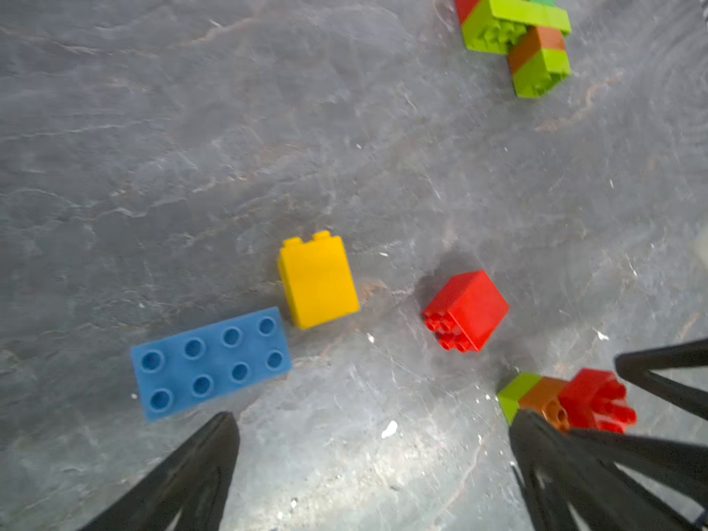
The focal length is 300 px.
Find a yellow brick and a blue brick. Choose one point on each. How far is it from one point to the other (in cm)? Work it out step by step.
Yellow brick: pixel (315, 271), depth ≈ 15.2 cm
Blue brick: pixel (203, 363), depth ≈ 13.8 cm
Difference across the image ≈ 6.3 cm
Depth difference = 15.2 - 13.8 = 1.4 cm
Total distance = sqrt(difference across the image^2 + depth difference^2) = sqrt(6.3^2 + 1.4^2) = 6.5 cm
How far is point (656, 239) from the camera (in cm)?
32.7
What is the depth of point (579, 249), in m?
0.28
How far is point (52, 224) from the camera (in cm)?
13.9
